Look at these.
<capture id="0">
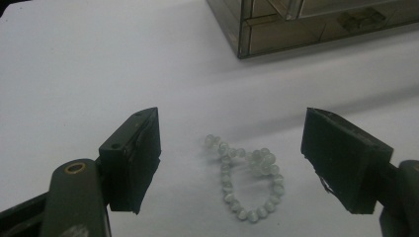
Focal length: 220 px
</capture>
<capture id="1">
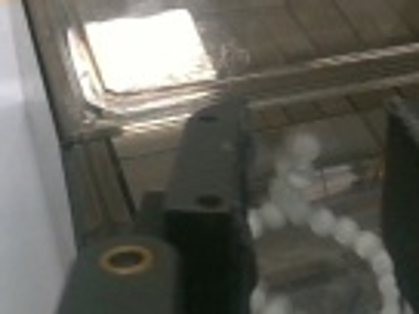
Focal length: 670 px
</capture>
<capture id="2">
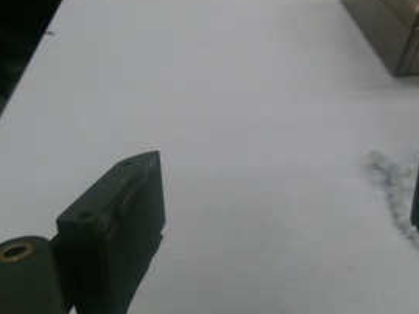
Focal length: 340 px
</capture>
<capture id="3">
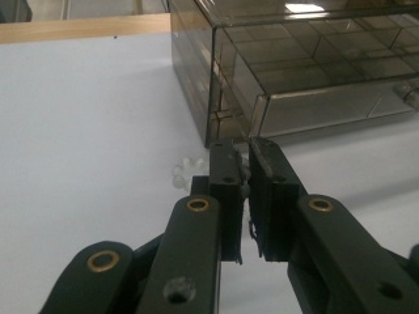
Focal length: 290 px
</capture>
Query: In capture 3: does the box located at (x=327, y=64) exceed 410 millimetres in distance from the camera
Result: no
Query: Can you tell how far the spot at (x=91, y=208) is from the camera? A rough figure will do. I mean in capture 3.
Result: 197 millimetres
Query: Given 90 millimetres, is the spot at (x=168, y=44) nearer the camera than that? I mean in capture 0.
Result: no
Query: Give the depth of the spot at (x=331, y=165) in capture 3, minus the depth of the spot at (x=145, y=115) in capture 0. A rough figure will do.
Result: 148 millimetres
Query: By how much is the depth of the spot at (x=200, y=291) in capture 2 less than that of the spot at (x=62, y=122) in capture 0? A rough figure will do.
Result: 27 millimetres
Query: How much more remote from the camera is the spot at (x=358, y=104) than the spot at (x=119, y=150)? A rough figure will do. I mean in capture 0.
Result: 99 millimetres
